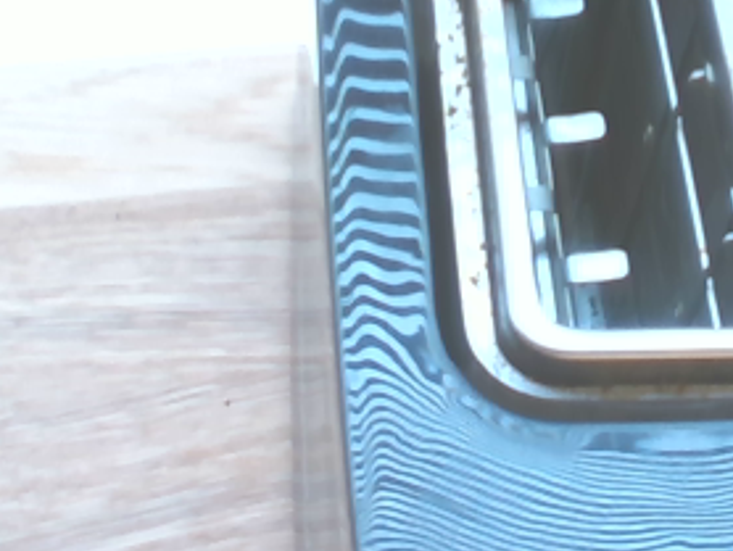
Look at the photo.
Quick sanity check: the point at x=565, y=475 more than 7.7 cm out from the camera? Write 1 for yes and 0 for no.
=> 1
